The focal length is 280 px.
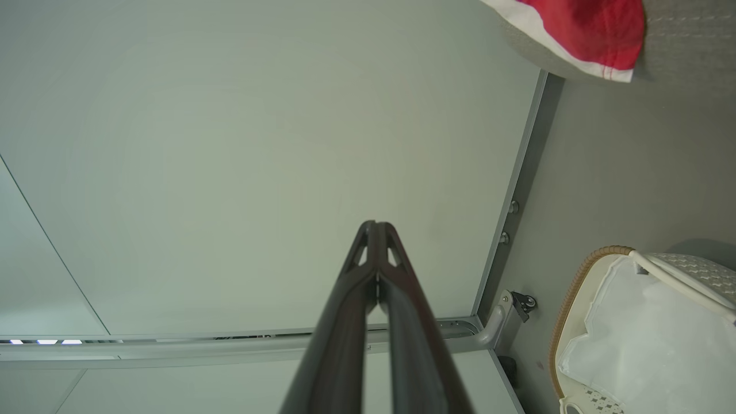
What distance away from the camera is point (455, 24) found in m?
0.522

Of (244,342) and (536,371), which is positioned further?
(244,342)

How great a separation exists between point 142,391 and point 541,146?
46.25 inches

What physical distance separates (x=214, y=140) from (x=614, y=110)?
30.27 inches

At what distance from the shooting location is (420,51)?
1.775 feet

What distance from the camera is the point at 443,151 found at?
2.110 ft

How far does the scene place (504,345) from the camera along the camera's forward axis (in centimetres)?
85.5

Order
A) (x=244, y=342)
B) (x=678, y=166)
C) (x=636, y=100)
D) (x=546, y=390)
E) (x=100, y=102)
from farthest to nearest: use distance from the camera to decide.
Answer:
(x=244, y=342)
(x=546, y=390)
(x=100, y=102)
(x=636, y=100)
(x=678, y=166)

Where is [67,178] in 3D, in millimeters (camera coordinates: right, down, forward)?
(-651, -60, 577)

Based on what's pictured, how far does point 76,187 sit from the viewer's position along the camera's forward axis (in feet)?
1.930

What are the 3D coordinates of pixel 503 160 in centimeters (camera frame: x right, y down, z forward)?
(32.1, -10.8, 66.4)

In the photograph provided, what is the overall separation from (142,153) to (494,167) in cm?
78.3

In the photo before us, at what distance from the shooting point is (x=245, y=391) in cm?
69.4

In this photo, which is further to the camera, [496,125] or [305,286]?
[305,286]

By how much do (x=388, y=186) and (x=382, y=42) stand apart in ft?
0.990

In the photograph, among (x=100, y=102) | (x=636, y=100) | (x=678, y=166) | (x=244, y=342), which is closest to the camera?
(x=678, y=166)

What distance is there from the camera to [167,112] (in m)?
0.544

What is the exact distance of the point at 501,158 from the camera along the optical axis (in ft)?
2.173

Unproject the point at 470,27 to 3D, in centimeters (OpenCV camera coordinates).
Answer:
(19.5, -34.0, 52.7)

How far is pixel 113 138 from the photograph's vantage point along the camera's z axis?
55.2 cm

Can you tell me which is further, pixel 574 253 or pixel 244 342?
pixel 244 342

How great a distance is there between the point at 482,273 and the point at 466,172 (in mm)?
347

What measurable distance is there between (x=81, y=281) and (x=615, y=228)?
122.8 centimetres
